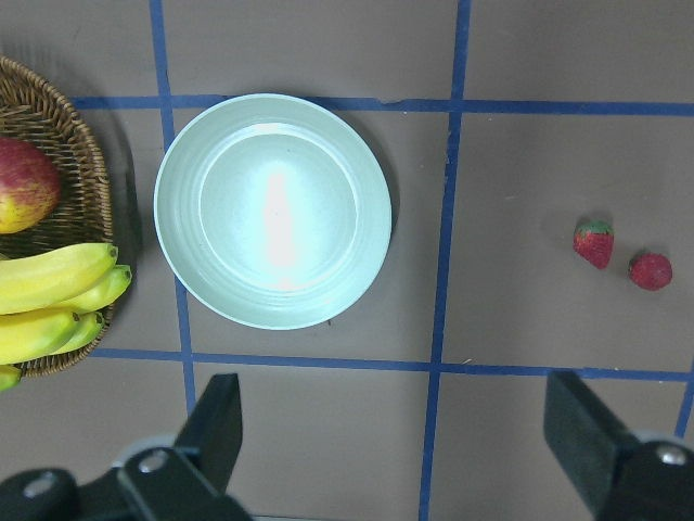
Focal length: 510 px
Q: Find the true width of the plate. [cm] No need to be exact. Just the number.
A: 20
